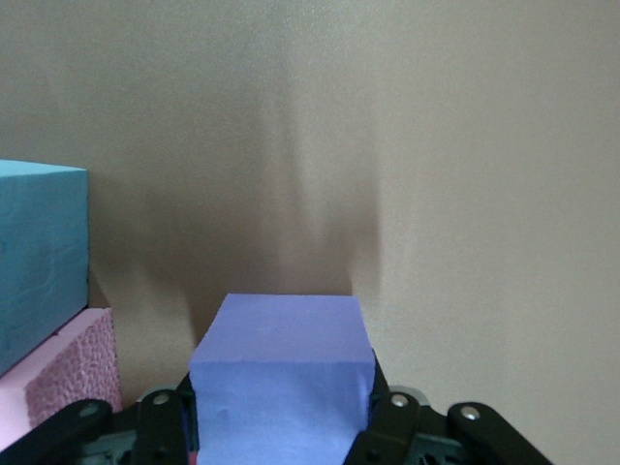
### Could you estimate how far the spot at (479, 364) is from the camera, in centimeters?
About 18.8 centimeters.

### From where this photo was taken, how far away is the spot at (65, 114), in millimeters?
Depth: 145 millimeters.

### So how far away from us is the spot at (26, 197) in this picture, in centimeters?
It's 11.6 centimeters away.

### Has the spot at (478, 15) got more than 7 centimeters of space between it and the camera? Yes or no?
Yes

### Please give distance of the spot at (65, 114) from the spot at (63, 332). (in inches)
About 3.3 inches.

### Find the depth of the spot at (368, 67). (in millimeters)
153 millimeters or so.

